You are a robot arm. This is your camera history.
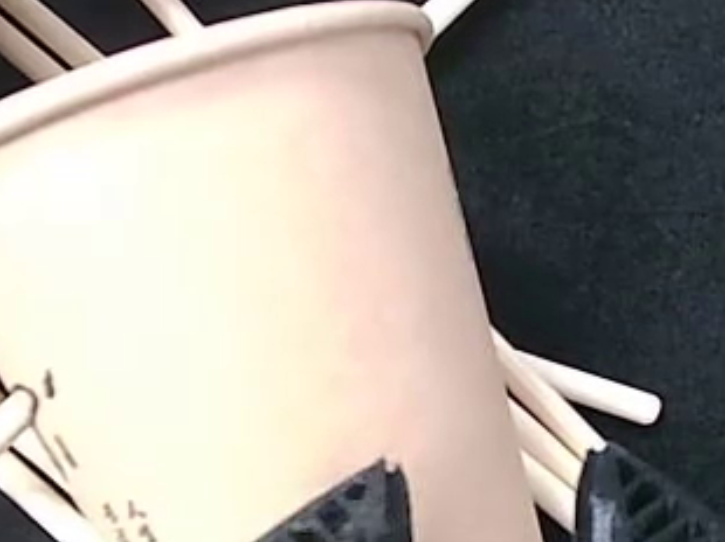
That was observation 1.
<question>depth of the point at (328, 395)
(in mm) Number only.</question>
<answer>133</answer>
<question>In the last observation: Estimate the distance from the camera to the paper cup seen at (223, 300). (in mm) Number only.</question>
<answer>129</answer>
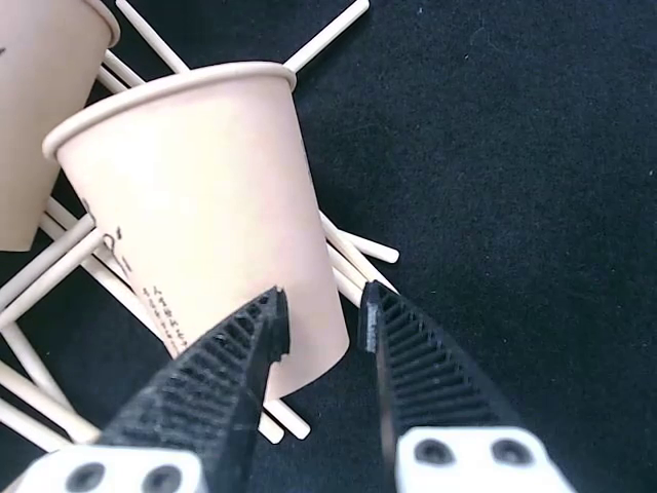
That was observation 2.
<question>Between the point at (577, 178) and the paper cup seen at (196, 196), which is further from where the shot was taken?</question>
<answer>point at (577, 178)</answer>
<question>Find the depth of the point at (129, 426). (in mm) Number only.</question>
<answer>86</answer>
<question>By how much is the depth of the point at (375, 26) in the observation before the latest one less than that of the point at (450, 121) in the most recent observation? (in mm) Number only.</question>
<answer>61</answer>
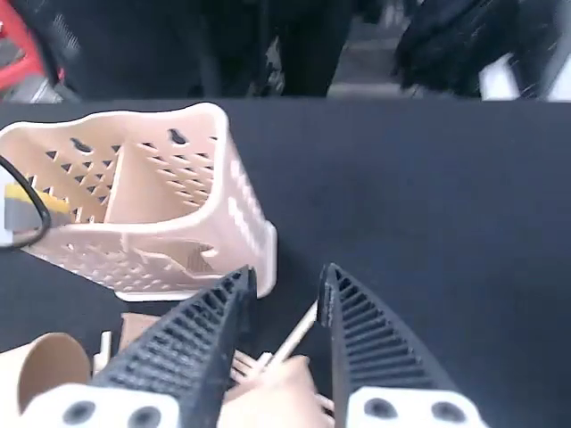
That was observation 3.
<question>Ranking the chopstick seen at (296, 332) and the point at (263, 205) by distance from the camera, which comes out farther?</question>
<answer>point at (263, 205)</answer>
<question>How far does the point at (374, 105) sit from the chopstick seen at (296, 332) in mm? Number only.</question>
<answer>221</answer>
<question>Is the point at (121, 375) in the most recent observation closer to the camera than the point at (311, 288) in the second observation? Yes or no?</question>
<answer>Yes.</answer>
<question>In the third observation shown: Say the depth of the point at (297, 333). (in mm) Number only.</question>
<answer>313</answer>
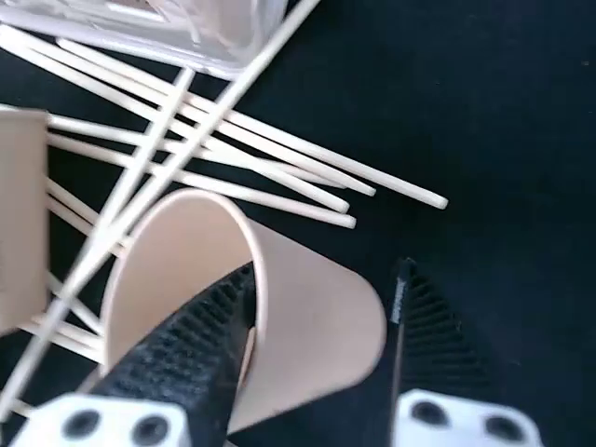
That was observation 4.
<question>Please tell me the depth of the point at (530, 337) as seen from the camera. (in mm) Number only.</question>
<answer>200</answer>
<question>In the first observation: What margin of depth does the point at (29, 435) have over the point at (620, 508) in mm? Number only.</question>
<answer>76</answer>
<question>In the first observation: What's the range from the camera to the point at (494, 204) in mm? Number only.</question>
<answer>198</answer>
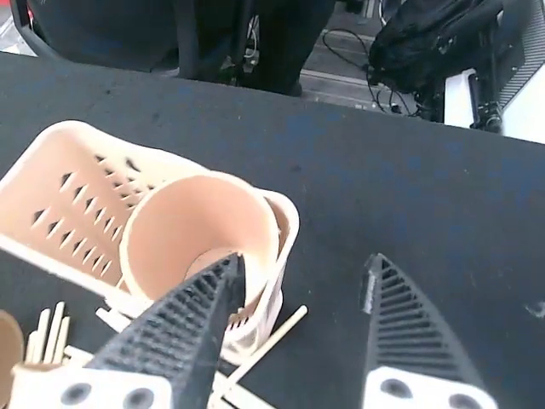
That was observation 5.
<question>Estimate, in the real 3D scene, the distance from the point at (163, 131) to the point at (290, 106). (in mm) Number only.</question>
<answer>128</answer>
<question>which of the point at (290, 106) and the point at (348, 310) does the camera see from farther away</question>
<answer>point at (290, 106)</answer>
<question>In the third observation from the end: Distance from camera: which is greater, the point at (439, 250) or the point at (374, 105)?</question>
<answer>point at (374, 105)</answer>
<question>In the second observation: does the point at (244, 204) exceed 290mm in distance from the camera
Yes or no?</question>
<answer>No.</answer>
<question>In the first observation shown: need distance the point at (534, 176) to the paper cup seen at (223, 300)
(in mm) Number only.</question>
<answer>87</answer>
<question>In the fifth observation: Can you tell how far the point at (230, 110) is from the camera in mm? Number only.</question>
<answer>386</answer>
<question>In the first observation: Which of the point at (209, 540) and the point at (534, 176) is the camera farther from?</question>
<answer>point at (534, 176)</answer>
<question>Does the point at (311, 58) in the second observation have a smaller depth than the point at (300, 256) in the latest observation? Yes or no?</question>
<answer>Yes.</answer>
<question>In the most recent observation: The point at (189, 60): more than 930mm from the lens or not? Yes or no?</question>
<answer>No.</answer>
